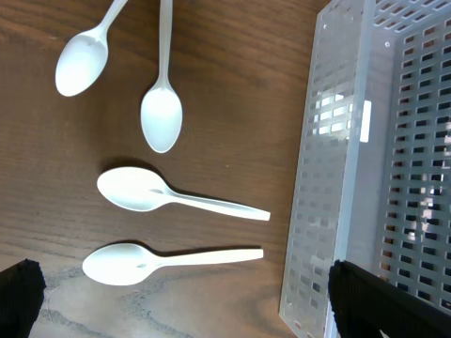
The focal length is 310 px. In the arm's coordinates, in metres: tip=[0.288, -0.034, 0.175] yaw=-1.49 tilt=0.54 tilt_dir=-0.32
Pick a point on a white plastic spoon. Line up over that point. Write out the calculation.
White plastic spoon: pixel (83, 57)
Spot straight below the gripper: (135, 213)
Offset right in the picture ≈ -0.047 m
Offset up in the picture ≈ 0.135 m
Picture right, in the arm's axes = (cos(yaw), sin(yaw)) = (cos(-1.49), sin(-1.49)) = (0.081, -0.997)
Picture up, in the arm's axes = (-sin(yaw), cos(yaw)) = (0.997, 0.081)
Move = offset right × picture right + offset up × picture up = -0.047 × (0.081, -0.997) + 0.135 × (0.997, 0.081) = (0.131, 0.058) m
Goal = tip + move = (0.288, -0.034) + (0.131, 0.058) = (0.419, 0.024) m
Length of the move = √(0.131² + 0.058²) = 0.143 m
Lined up already (within 0.02 m)? 0.143 ≥ 0.02, so no
